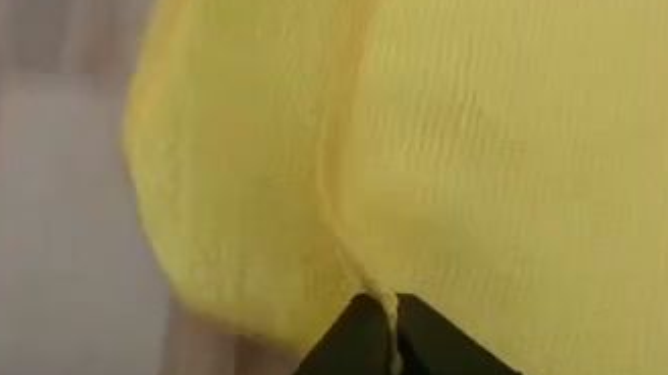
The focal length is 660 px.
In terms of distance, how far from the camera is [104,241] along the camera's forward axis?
0.126m

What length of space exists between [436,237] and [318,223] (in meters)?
0.023

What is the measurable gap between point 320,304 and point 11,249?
6.0 centimetres

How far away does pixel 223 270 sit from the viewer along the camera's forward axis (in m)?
0.125

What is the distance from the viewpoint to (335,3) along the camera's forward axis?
5.40 inches

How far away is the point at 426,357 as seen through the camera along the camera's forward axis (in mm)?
80

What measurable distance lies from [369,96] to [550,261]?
1.88 inches

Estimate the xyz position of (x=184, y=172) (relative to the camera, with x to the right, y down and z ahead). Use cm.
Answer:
(-2.9, -0.3, 12.9)

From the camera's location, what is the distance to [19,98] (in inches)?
5.20

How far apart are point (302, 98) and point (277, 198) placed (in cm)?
2.1

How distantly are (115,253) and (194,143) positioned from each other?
2.6cm

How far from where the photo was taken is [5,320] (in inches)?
4.80

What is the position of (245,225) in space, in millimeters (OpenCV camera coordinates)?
(-17, 7, 127)

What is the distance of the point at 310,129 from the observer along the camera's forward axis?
0.430 feet

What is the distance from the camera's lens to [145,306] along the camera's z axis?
4.86 inches

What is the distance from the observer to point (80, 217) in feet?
0.417

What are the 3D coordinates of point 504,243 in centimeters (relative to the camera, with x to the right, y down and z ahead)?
(3.3, 1.1, 12.6)

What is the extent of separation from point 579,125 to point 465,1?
0.034 meters
